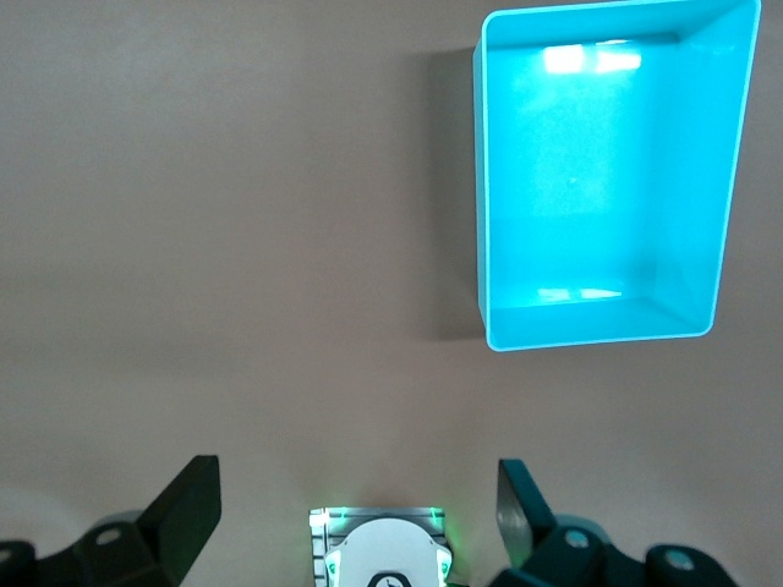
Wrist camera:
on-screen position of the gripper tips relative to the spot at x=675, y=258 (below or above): below
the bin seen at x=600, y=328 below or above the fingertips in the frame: above
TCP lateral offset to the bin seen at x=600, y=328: right: 0.24 meters
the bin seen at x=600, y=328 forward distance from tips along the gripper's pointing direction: 0.36 meters
